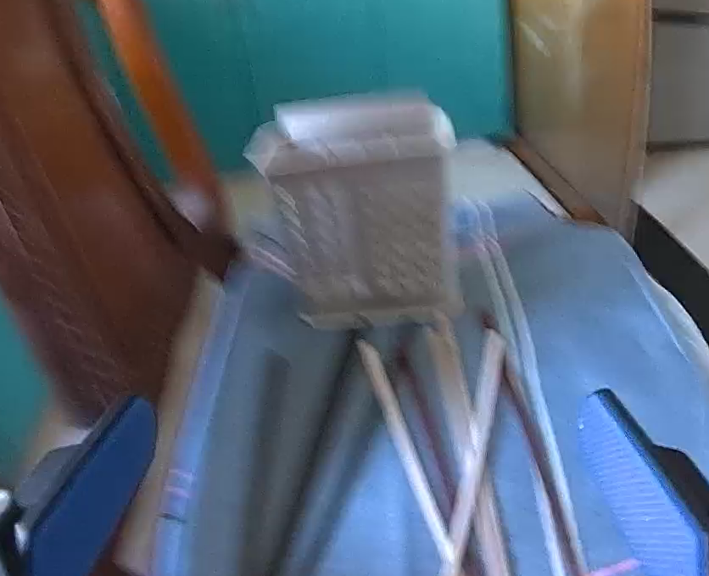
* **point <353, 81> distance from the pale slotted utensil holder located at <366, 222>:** 1.29 m
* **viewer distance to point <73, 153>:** 0.27 m
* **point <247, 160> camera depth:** 1.65 m
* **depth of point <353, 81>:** 1.52 m
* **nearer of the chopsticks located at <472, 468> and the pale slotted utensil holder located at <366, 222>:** The chopsticks
